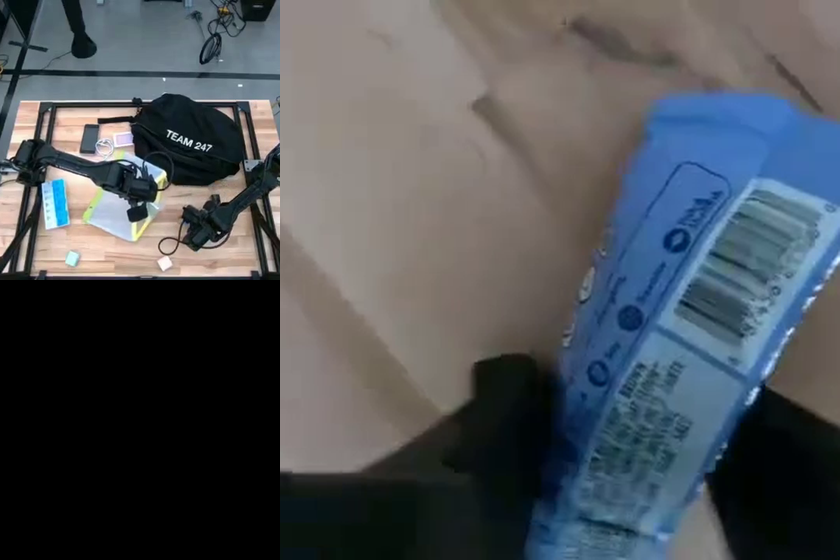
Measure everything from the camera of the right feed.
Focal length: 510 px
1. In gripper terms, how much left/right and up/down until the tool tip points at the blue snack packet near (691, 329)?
Right by 0.6 cm and up by 2.5 cm
